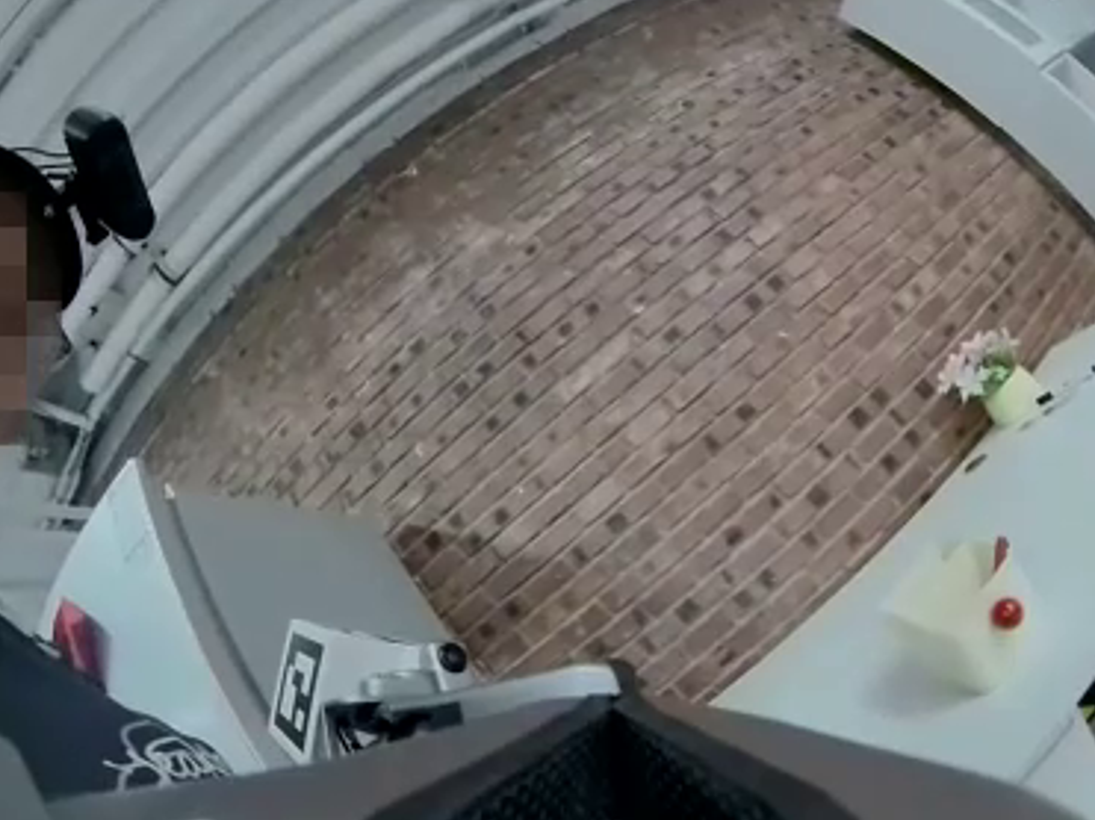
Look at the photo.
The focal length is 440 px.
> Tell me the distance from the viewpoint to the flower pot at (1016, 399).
About 70.5 centimetres.
